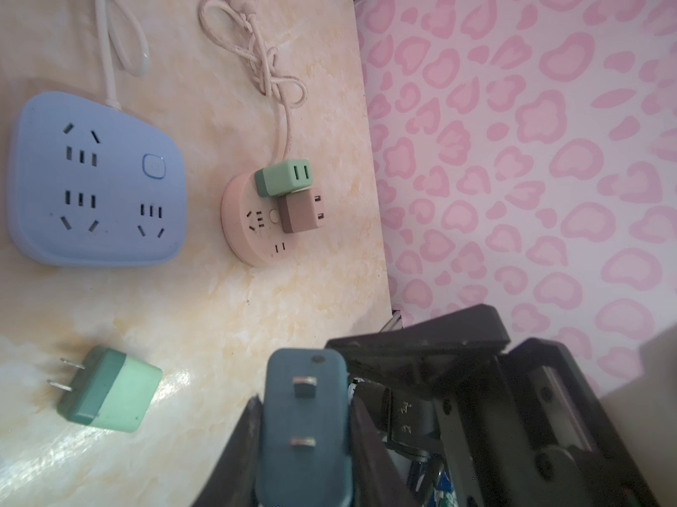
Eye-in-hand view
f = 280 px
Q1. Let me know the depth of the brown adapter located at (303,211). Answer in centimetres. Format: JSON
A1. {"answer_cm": 30.1}

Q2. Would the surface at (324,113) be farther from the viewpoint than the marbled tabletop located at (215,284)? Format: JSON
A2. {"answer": true}

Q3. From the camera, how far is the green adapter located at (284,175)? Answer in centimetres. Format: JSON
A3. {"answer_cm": 26.7}

